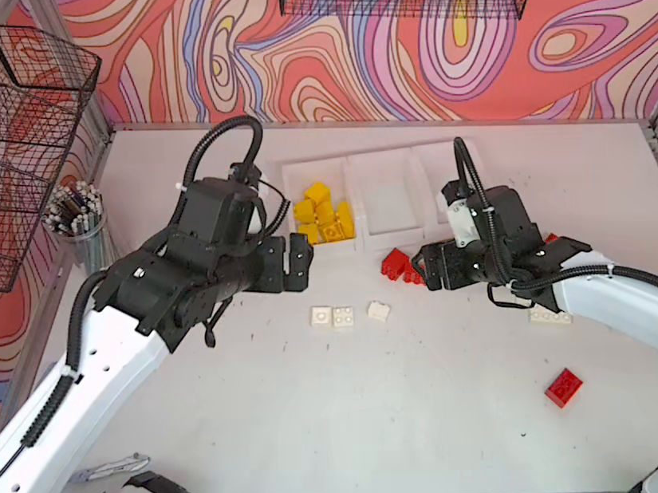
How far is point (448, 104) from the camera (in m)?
1.268
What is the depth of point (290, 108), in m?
1.266
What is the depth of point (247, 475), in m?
0.830
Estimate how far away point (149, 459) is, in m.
0.813
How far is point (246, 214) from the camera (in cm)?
57.2
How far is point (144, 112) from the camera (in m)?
1.264
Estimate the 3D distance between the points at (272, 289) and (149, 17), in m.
0.672
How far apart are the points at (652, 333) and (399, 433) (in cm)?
43.6
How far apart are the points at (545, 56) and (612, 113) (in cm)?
24.7
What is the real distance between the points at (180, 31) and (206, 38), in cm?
4.8
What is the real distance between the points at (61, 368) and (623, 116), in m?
1.216
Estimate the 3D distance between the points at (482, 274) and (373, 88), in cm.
56.4
